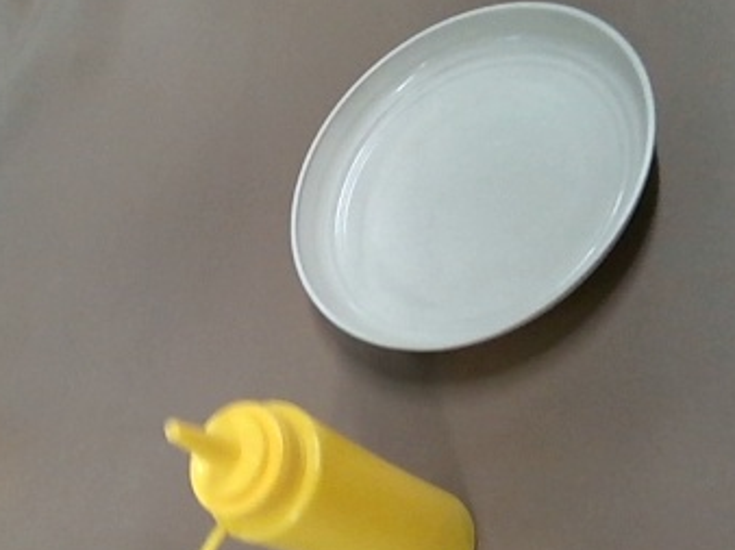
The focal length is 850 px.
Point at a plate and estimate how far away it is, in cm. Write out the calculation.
Position in the image: (472, 175)
Opposite edges: (330, 319), (616, 33)
Span in pixels = sqrt((616 - 330)**2 + (319 - 33)**2) = 404 px
Physical span ~ 19.6 cm
Depth = focal length * physical span / span in pixels = 850 * 19.6 / 404 = 41.2 cm
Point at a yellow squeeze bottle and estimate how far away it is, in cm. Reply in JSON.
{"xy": [290, 488], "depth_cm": 26.1}
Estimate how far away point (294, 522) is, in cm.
26.4
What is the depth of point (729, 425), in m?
0.333
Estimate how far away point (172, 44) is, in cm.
66.3
